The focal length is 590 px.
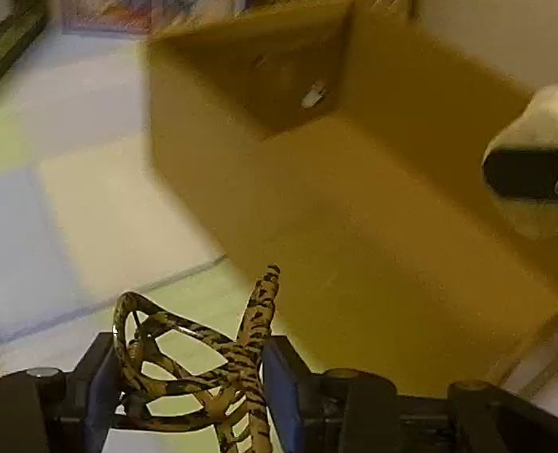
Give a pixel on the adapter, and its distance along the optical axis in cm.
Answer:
(557,118), 18.7 cm

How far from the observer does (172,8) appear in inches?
25.95

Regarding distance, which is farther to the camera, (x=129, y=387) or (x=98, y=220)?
(x=98, y=220)

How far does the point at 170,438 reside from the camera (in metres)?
0.324

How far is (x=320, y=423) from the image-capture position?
0.342 ft

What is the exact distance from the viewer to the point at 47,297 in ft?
1.269

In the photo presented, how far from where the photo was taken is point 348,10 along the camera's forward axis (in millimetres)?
516

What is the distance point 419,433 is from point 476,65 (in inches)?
15.64

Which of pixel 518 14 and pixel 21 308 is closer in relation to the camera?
pixel 21 308

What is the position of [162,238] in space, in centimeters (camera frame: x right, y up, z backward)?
(-8.8, -0.9, -44.4)

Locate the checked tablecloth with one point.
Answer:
(68,190)

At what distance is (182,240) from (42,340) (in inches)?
5.28

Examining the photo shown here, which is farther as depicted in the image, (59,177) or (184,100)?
(59,177)

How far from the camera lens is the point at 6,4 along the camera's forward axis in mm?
565

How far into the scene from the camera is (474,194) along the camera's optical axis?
0.488 meters

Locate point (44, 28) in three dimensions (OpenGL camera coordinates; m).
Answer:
(-0.295, 0.255, -0.688)

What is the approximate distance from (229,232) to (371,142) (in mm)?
221

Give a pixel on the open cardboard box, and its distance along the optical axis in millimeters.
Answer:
[370, 142], 567 millimeters

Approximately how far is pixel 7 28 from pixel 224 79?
0.287 m

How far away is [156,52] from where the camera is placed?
401 mm
